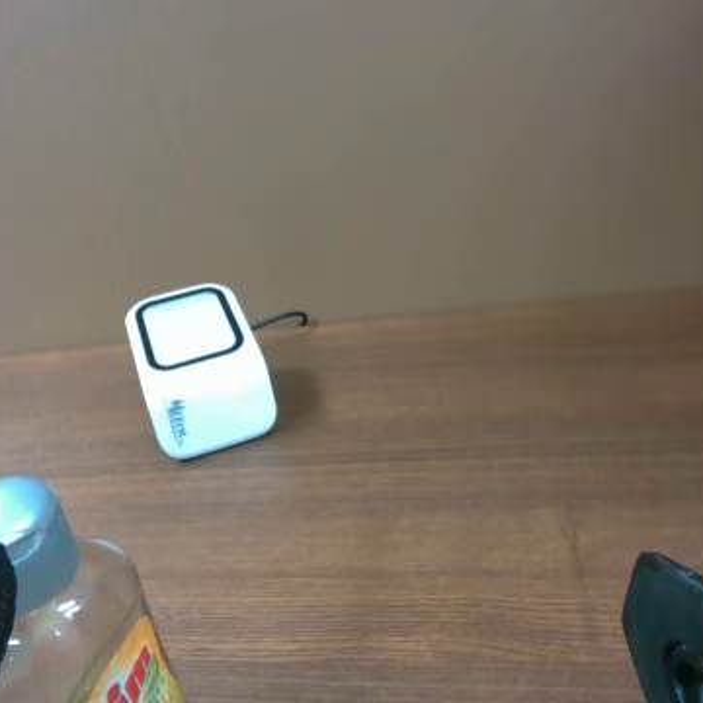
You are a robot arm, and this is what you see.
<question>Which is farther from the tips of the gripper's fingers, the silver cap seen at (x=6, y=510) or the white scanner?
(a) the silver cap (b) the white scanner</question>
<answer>b</answer>
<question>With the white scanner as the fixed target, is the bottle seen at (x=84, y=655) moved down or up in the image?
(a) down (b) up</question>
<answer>b</answer>
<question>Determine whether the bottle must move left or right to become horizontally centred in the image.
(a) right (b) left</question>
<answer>a</answer>
